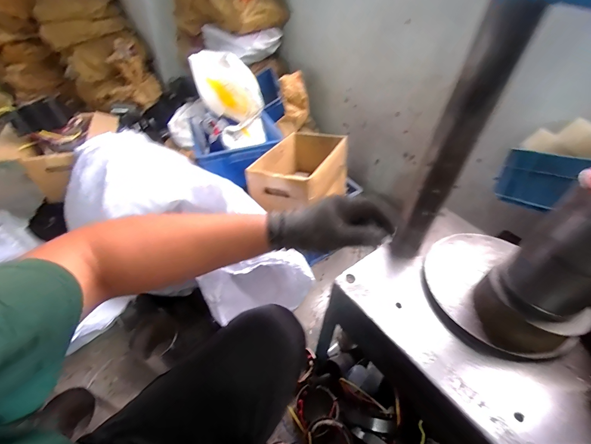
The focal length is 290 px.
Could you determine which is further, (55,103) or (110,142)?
(55,103)

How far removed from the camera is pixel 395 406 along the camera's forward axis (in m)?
0.707

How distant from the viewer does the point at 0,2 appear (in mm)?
1623

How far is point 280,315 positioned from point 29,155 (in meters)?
1.083

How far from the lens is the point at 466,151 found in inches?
18.01

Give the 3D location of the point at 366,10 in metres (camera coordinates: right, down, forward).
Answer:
(0.274, -0.815, 1.131)

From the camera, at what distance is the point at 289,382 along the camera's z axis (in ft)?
1.486

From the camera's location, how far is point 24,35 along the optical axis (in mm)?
1605

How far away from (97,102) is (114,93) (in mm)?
111

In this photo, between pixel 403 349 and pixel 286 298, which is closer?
pixel 403 349

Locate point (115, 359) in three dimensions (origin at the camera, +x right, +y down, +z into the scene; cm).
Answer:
(-54.1, 41.2, 88.0)

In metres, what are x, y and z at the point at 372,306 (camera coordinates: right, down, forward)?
(0.147, 0.159, 0.555)

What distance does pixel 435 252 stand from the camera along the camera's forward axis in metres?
0.610

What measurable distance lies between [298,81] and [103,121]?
2.695ft

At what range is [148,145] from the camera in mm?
1027

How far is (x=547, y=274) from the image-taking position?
0.427 meters

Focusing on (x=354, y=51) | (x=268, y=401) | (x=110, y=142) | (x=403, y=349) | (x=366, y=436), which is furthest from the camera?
(x=354, y=51)

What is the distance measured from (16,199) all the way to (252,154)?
4.479 feet

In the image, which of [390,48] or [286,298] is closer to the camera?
[286,298]

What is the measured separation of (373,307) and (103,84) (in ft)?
6.098

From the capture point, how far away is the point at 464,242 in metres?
0.635

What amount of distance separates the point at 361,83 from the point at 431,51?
12.08 inches

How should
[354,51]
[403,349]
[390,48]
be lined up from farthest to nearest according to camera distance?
[354,51] → [390,48] → [403,349]
